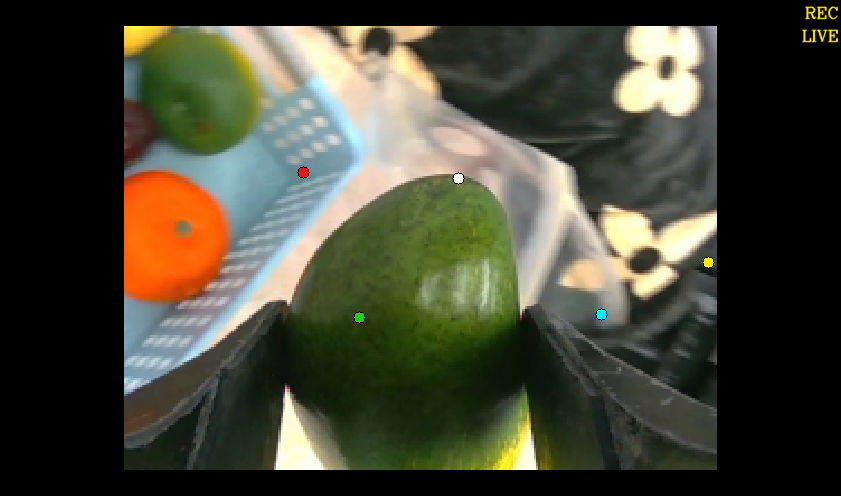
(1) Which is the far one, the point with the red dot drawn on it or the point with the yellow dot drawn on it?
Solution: The point with the red dot drawn on it.
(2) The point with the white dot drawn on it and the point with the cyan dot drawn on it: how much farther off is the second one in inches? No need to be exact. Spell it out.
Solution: Six inches.
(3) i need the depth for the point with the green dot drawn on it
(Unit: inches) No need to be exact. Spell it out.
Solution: Five inches.
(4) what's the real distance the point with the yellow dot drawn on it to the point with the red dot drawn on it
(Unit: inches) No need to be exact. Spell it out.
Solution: Eleven inches.
